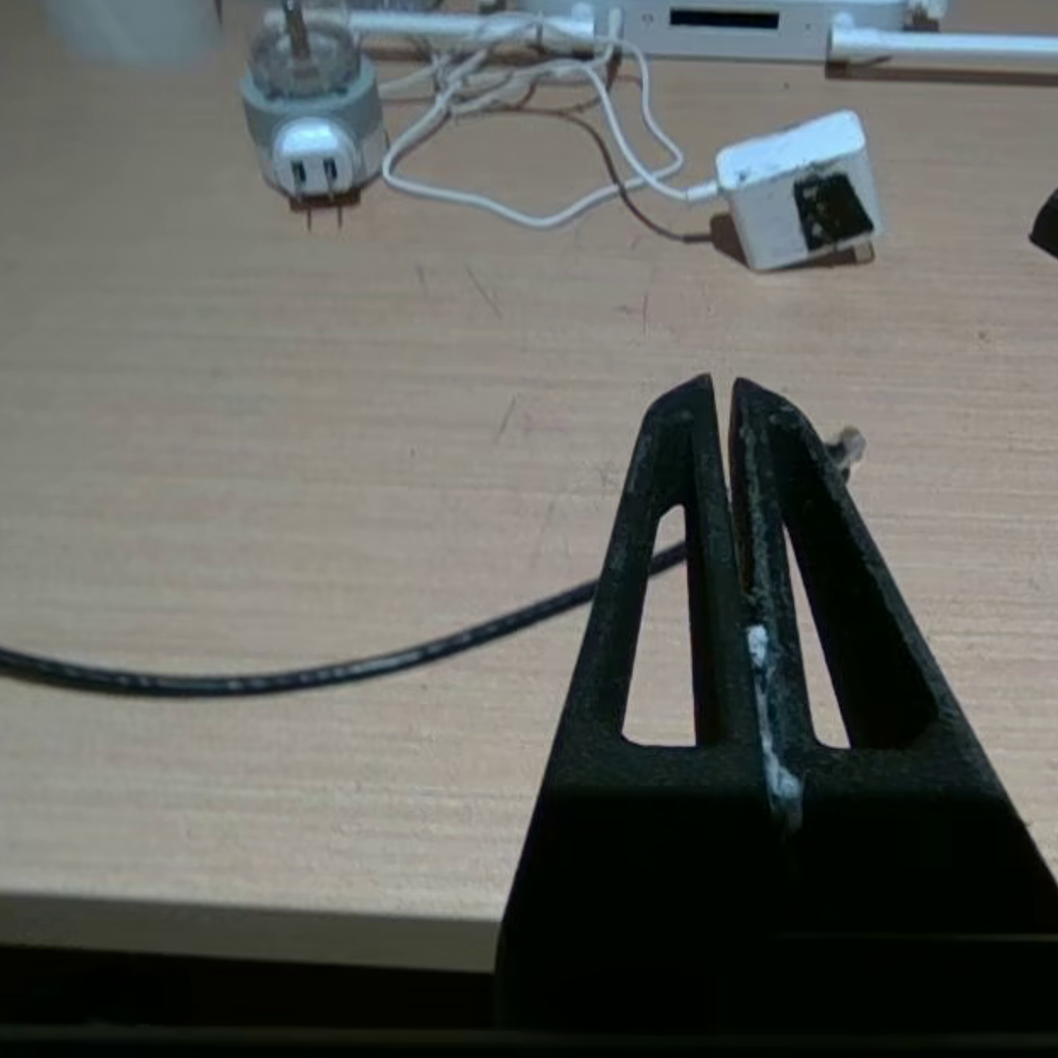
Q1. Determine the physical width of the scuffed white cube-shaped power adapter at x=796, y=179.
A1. 2.2 inches.

